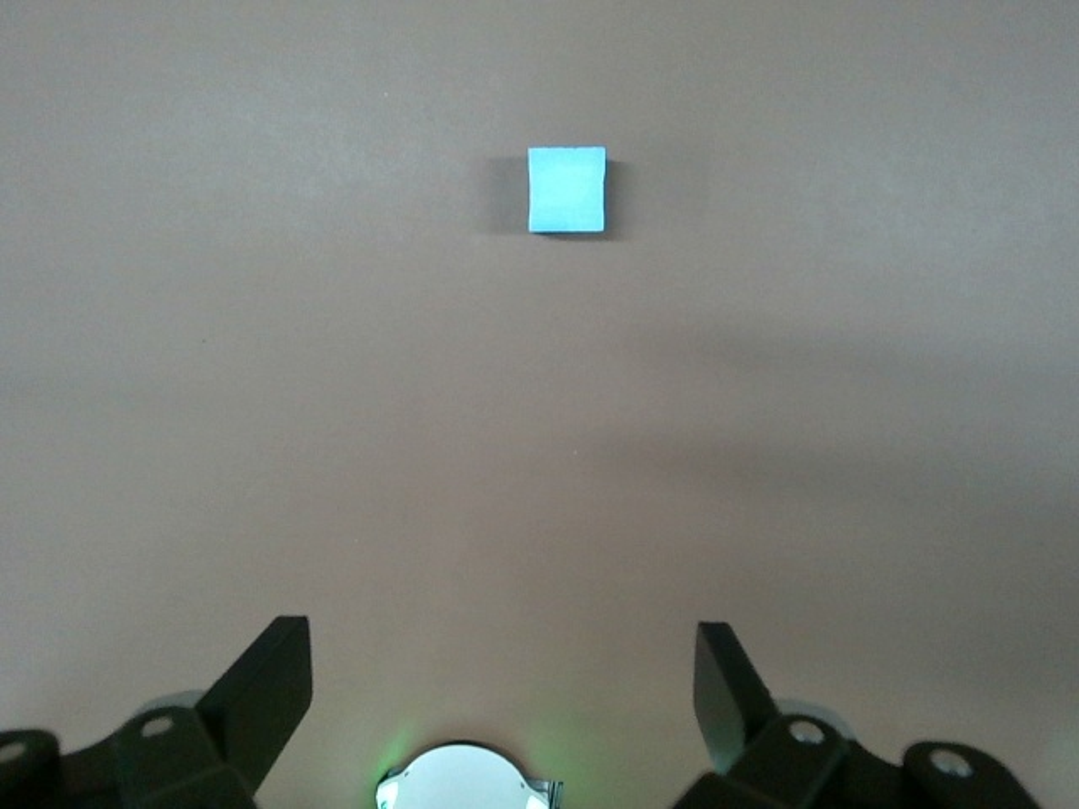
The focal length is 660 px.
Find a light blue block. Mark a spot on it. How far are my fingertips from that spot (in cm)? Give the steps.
Where the fingertips would meet: pixel (503, 658), depth ≈ 16.4 cm
Light blue block: pixel (567, 176), depth ≈ 49.3 cm
Ahead = object depth - fingertip depth = 49.3 - 16.4 = 32.9 cm
Right of the fingertips ≈ 2.7 cm
Down from the fingertips ≈ -24.1 cm
Straight-line distance = √(ahead² + right² + down²) = √(32.9² + 2.7² + (-24.1)²) = 40.9 cm
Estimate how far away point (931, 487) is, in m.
0.610
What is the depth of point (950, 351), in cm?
57.8
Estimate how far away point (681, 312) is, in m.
0.574
